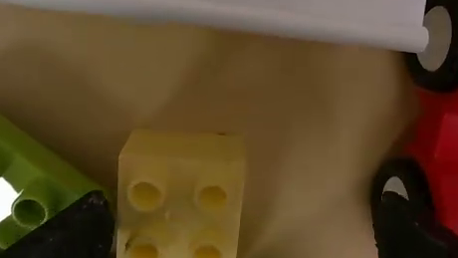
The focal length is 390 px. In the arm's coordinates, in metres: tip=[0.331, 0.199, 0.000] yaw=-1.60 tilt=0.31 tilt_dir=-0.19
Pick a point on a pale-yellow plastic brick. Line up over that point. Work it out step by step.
Pale-yellow plastic brick: pixel (181, 180)
Spot straight below the gripper: (240, 201)
Gap right in the image ≈ -0.015 m
Gap up in the image ≈ 0.007 m
Image right, in the arm's axes = (cos(yaw), sin(yaw)) = (cos(-1.60), sin(-1.60)) = (-0.029, -1.000)
Image up, in the arm's axes = (-sin(yaw), cos(yaw)) = (1.000, -0.029)
Move = gap right × image right + gap up × image up = -0.015 × (-0.029, -1.000) + 0.007 × (1.000, -0.029) = (0.007, 0.015) m
Goal = tip + move = (0.331, 0.199) + (0.007, 0.015) = (0.338, 0.214) m
Distance to move = √(0.007² + 0.015²) = 0.017 m
Lined up before moving (within 0.02 m)? 0.017 < 0.02, so yes
